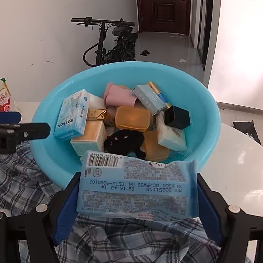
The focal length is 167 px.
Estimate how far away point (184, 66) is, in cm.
221.2
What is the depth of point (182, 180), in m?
0.10
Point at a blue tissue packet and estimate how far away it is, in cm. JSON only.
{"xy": [137, 187], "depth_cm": 9.1}
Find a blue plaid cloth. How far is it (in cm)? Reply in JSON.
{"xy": [137, 255], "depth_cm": 16.6}
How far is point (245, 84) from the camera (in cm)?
128.7
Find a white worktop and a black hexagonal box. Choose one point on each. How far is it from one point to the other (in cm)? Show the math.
White worktop: at (240, 166), depth ≈ 29.3 cm
Black hexagonal box: at (177, 117), depth ≈ 28.5 cm
Gap in the image plane ≈ 17.5 cm
Depth gap = 29.3 − 28.5 = 0.8 cm
Total distance = √(gap in the image plane² + depth gap²) = √(17.5² + 0.8²) = 17.5 cm
